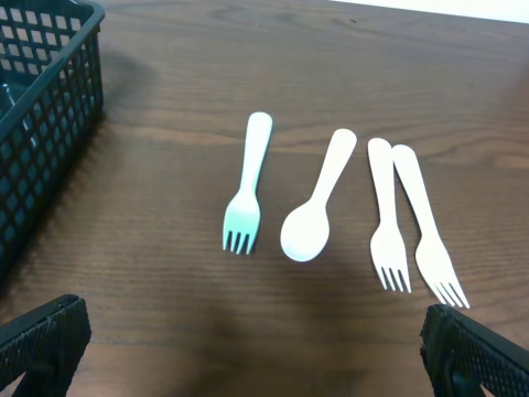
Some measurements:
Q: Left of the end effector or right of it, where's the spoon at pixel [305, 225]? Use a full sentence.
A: To center on the spoon at pixel [305, 225], the arm must translate right.
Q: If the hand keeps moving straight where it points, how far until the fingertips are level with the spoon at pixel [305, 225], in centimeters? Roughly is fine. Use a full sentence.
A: The forward distance from the fingertips along the gripper's pointing direction to the spoon at pixel [305, 225] is 16 centimeters.
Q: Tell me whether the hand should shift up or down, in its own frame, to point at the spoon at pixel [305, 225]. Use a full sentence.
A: In the gripper's frame, the vertical direction toward the spoon at pixel [305, 225] is down.
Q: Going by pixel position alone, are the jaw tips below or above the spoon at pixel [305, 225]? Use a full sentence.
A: The jaw tips appear below the spoon at pixel [305, 225] in the picture.
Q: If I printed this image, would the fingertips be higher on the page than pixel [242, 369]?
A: Yes.
